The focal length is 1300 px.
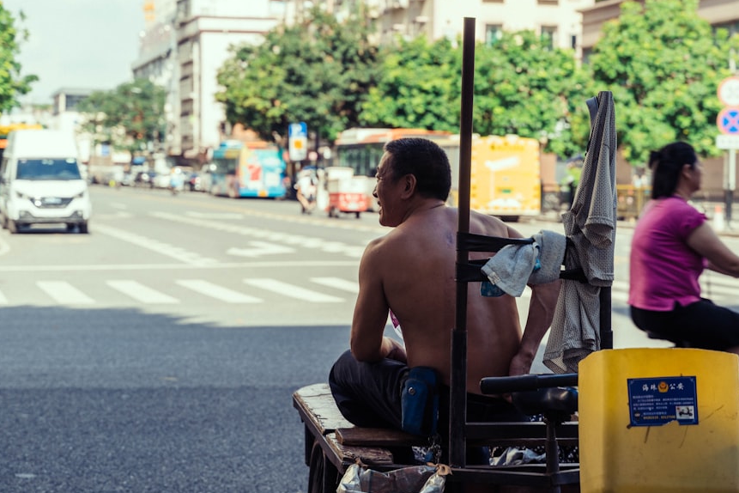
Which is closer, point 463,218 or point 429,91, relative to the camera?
point 463,218

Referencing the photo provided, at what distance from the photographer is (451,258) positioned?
3.98 m

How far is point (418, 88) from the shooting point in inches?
2368

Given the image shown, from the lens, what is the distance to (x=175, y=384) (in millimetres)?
9587

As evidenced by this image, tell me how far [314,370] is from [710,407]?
7232 millimetres

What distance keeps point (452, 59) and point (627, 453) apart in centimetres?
5804

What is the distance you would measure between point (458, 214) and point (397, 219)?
2.17 ft

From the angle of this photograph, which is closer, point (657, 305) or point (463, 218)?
point (463, 218)

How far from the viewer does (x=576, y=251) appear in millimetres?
3713

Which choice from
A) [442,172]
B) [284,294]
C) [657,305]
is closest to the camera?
[442,172]

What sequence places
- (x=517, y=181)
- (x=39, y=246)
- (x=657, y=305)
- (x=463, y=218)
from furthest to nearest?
(x=517, y=181) > (x=39, y=246) > (x=657, y=305) > (x=463, y=218)

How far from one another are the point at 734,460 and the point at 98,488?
3964 mm

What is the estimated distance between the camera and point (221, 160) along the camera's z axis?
262 ft

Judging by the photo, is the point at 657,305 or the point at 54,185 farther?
the point at 54,185

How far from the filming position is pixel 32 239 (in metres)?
30.7

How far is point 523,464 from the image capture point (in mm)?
3943

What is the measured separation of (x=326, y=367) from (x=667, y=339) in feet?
13.4

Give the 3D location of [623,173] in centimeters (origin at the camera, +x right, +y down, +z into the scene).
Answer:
(1196, -342, 6128)

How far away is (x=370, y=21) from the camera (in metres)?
76.3

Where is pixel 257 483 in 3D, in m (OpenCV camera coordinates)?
(-0.56, 1.18, 6.49)

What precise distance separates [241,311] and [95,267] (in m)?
7.48

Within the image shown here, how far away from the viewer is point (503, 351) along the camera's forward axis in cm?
398

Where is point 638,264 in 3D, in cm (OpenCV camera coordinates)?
(141, 10, 685)
